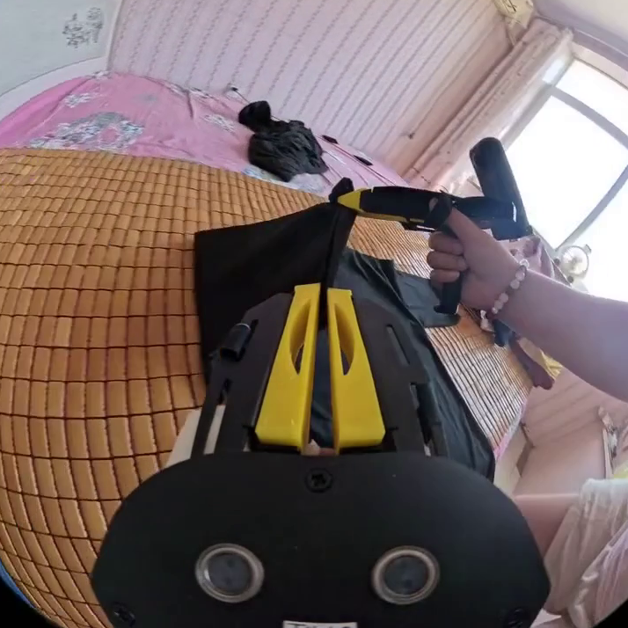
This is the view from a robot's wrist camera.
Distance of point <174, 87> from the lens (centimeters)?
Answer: 72.3 centimeters, roughly.
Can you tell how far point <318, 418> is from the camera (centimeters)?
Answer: Its depth is about 28.1 centimeters.
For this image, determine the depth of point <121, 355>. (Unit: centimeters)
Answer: About 21.3 centimeters.
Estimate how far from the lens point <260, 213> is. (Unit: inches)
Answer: Close to 18.8 inches.
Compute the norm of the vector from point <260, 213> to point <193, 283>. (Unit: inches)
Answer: It's about 9.7 inches.
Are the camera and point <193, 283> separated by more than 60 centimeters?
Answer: Nope
